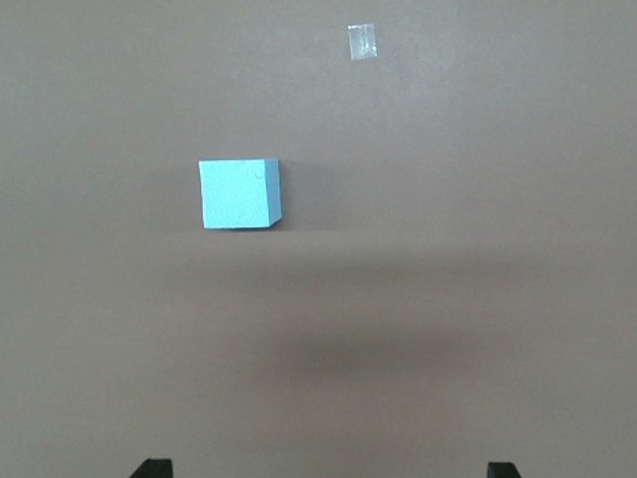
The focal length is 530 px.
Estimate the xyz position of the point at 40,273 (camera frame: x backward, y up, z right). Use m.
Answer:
(-0.577, -0.037, -0.289)

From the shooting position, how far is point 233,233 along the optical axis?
0.55 meters

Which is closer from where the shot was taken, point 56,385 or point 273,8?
point 273,8

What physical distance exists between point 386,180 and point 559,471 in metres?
0.37

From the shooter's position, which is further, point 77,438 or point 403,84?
point 77,438

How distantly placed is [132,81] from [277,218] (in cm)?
19.0

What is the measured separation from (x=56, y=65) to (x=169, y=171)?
14.2cm

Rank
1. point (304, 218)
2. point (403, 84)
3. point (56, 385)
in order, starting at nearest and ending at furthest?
point (403, 84) → point (304, 218) → point (56, 385)

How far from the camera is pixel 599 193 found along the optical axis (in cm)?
49.4

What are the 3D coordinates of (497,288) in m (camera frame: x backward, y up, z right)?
(-0.521, -0.050, 0.181)

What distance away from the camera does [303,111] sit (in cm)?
51.7

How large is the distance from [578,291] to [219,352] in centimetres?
37.7

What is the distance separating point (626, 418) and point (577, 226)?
218 mm

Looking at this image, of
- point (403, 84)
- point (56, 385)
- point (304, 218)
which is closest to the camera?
point (403, 84)

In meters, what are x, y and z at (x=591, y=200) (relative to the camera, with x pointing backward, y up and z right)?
(-0.496, 0.038, 0.265)

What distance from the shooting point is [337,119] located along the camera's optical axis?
0.51 m

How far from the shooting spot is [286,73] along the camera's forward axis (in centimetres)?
51.2

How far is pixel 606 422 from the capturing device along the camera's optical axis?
0.53 meters

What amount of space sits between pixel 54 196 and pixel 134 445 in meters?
0.28

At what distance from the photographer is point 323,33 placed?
0.50 m

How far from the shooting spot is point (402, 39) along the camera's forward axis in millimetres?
494

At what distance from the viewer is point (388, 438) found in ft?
1.84

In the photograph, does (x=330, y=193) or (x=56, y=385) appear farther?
(x=56, y=385)
